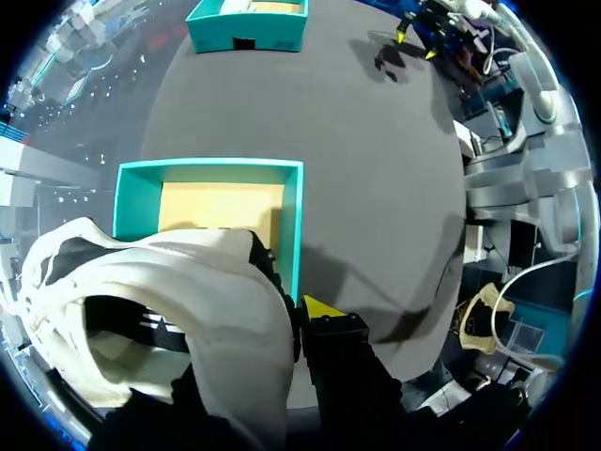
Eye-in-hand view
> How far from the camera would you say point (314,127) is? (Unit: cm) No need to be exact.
41 centimetres
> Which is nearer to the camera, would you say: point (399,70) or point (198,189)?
point (198,189)
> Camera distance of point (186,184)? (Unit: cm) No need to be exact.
36 centimetres
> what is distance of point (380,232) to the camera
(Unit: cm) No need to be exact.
44 centimetres
